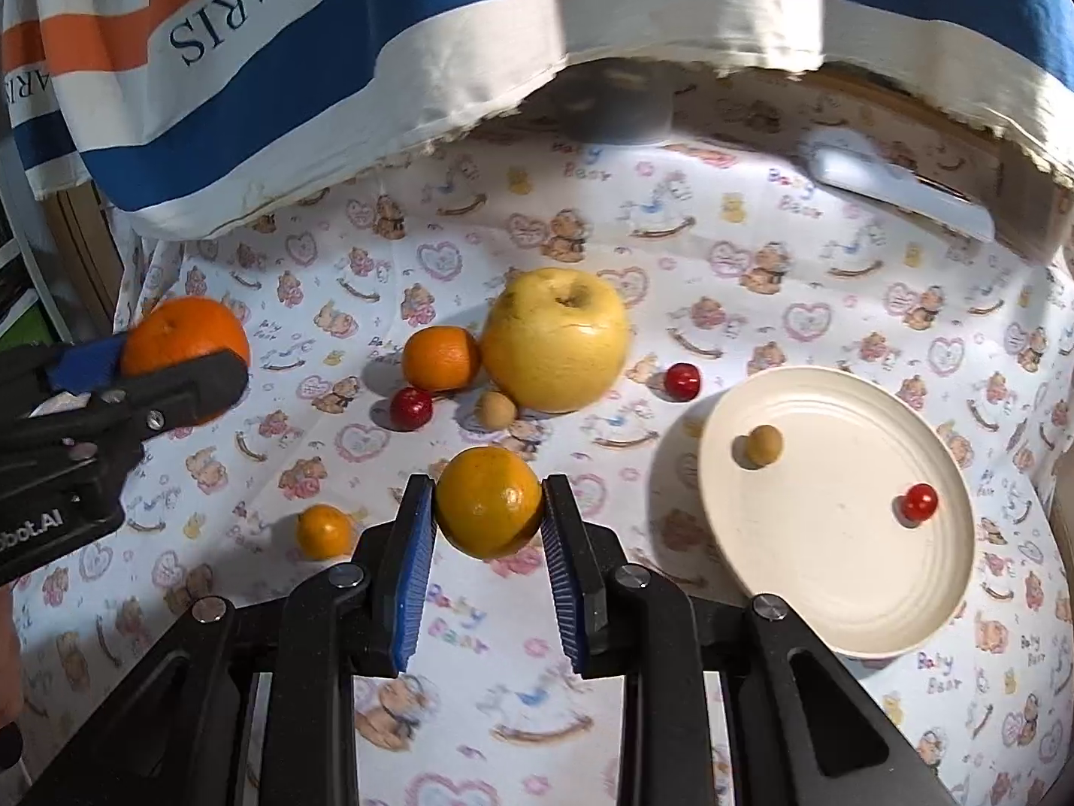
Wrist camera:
What's the distance to the big yellow pear from the camera position (millimetres)?
=> approximately 242 millimeters
Planning a pinch grasp on the big yellow pear: how wide is it (millimetres)?
=> approximately 82 millimeters
Where along the depth axis is the white plate, counting from the camera (millimetres)?
=> approximately 191 millimeters
Taking depth into account, what's the distance between the white plate near (807, 528) and the small tan round fruit near (494, 409) (millimetres)?
=> approximately 192 millimeters
